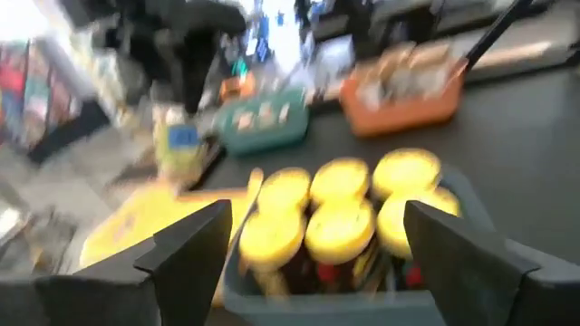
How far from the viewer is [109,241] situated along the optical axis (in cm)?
37.3

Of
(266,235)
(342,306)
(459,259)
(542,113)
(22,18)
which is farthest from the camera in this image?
(22,18)

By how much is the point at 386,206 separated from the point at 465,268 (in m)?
0.133

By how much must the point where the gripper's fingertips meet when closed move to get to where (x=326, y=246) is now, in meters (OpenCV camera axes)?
(0.013, 0.036, 0.092)

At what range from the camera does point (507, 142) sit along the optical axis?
16.15 inches

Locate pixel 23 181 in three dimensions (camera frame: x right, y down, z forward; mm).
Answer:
(-3661, 214, 3953)

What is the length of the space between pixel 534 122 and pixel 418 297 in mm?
404

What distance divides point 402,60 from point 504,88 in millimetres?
214

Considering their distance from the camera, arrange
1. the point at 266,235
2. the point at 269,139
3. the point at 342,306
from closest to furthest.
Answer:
the point at 342,306 < the point at 266,235 < the point at 269,139

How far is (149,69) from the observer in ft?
1.004

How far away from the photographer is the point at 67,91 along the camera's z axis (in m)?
4.268

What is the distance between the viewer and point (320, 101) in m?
0.742

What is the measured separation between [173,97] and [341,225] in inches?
8.76

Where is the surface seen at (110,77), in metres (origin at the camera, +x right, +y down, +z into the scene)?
(-2.832, -1.374, 4.525)

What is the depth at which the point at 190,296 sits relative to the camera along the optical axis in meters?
0.074

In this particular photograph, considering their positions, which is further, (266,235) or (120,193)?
(120,193)

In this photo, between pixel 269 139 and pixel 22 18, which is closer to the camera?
pixel 269 139

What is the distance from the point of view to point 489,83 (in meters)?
0.586

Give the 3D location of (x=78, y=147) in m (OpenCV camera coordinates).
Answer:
(-3.337, -0.291, 4.538)

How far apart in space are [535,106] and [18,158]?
546.3 centimetres

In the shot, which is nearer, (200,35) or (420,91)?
(200,35)

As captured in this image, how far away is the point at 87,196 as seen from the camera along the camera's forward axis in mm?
2970

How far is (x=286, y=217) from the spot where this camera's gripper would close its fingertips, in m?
0.122

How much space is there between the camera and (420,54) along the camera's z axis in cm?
50.3

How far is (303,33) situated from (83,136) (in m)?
4.714

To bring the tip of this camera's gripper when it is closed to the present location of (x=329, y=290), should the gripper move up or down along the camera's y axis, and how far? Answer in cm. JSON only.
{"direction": "down", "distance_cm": 7.3}

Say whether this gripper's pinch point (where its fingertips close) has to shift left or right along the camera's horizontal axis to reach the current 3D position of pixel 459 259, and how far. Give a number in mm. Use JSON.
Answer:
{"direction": "right", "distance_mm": 34}
